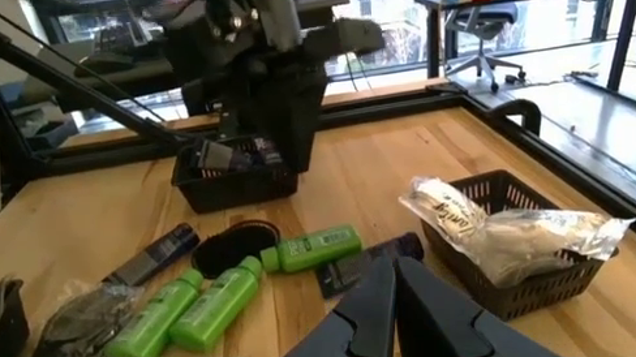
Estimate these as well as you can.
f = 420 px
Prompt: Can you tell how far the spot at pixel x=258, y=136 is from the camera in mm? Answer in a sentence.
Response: The spot at pixel x=258, y=136 has a depth from the camera of 593 millimeters.

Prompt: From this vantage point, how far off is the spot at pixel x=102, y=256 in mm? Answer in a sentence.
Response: The distance between the lens and the spot at pixel x=102, y=256 is 485 millimeters.

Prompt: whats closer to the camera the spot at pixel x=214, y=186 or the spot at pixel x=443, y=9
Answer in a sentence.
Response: Comparing how far the spot at pixel x=214, y=186 and the spot at pixel x=443, y=9 are from the camera, the nearer is the spot at pixel x=214, y=186.

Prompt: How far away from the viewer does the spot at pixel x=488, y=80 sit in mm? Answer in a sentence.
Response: The range from the camera to the spot at pixel x=488, y=80 is 3329 millimeters.

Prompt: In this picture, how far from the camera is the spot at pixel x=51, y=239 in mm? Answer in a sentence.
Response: The camera depth at the spot at pixel x=51, y=239 is 533 millimeters.

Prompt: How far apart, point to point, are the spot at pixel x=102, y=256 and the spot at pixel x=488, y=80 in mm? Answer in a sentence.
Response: The vector from the spot at pixel x=102, y=256 to the spot at pixel x=488, y=80 has a length of 3385 millimeters.

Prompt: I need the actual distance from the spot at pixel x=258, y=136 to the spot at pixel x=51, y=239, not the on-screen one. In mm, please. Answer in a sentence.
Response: The segment joining the spot at pixel x=258, y=136 and the spot at pixel x=51, y=239 has a length of 279 millimeters.

